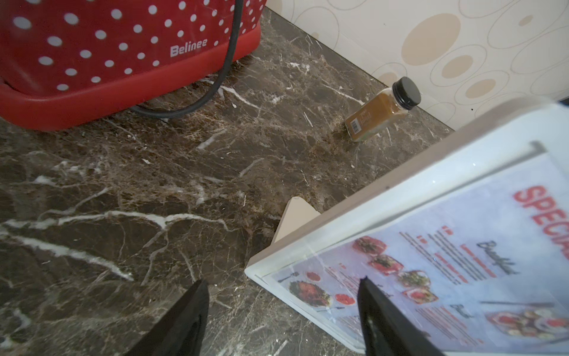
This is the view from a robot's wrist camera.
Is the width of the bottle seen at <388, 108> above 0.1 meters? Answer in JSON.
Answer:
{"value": false}
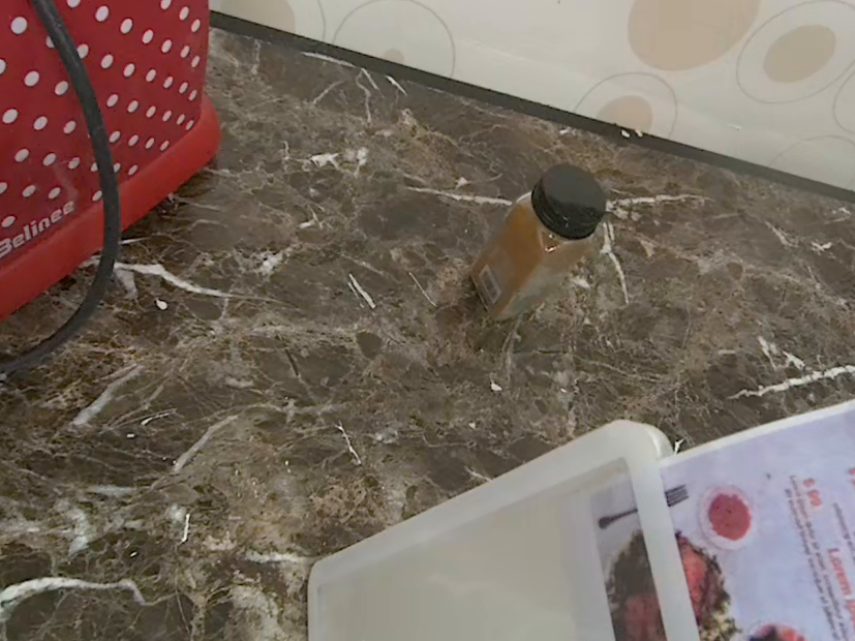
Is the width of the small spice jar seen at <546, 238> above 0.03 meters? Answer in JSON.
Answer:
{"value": true}
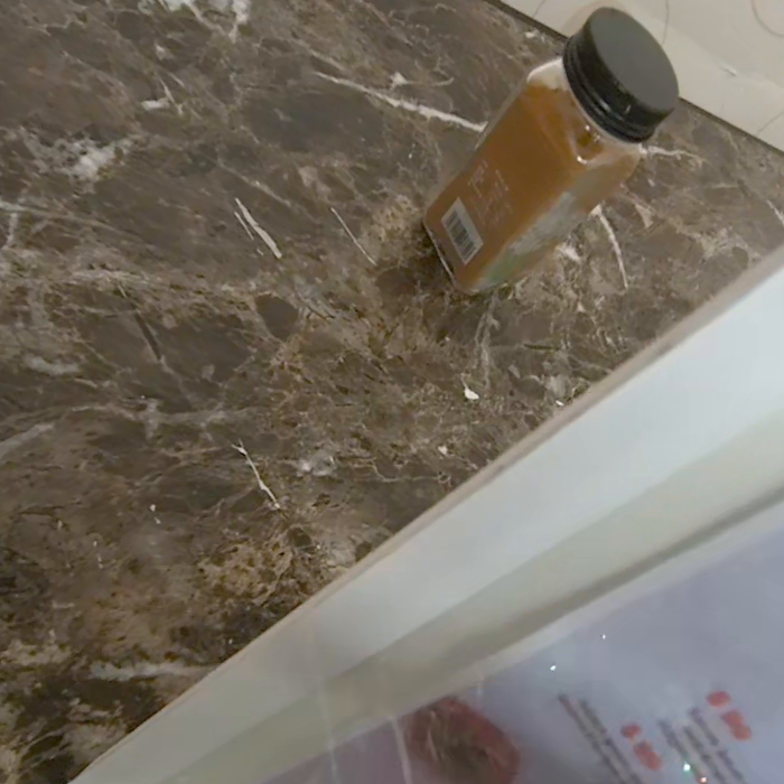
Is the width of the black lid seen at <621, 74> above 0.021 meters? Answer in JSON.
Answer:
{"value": true}
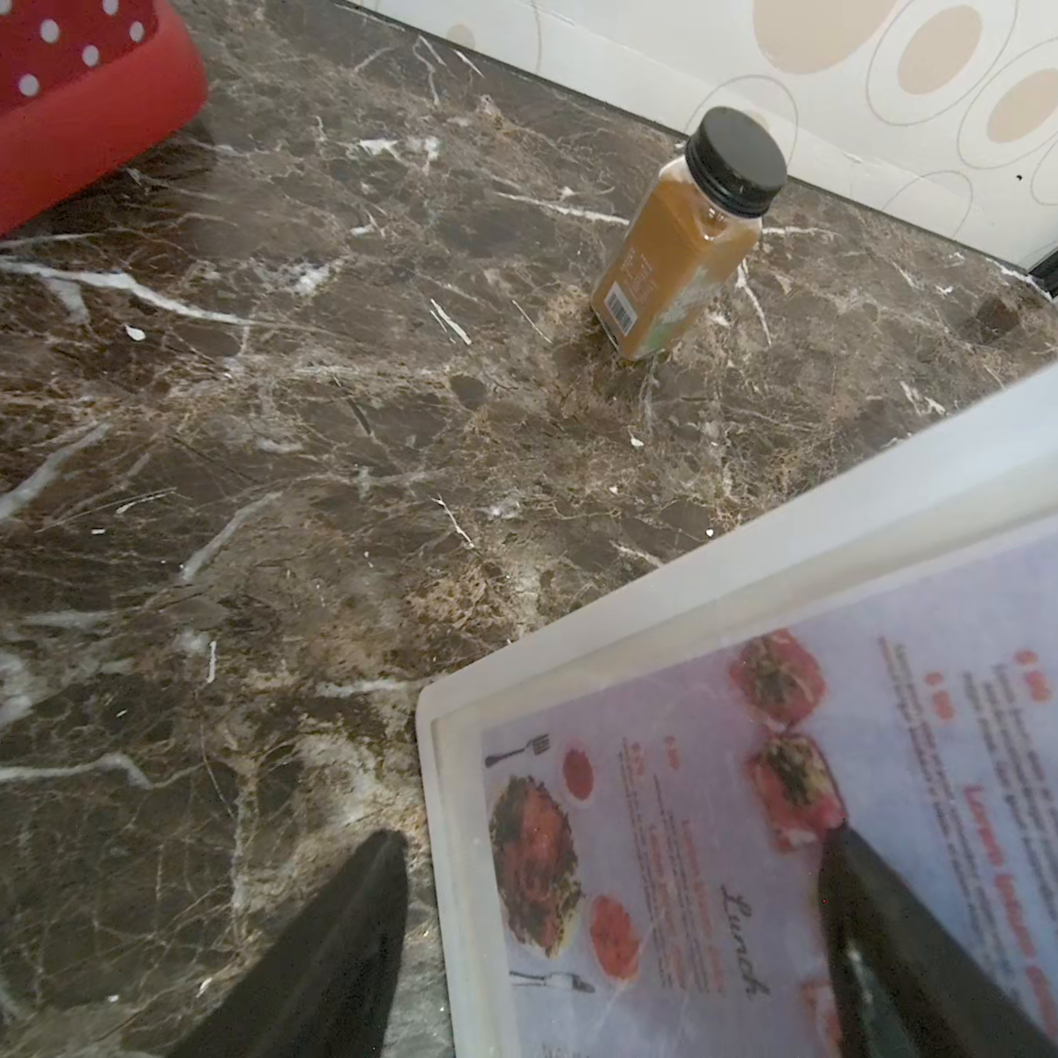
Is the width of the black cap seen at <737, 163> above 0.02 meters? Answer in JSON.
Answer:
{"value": true}
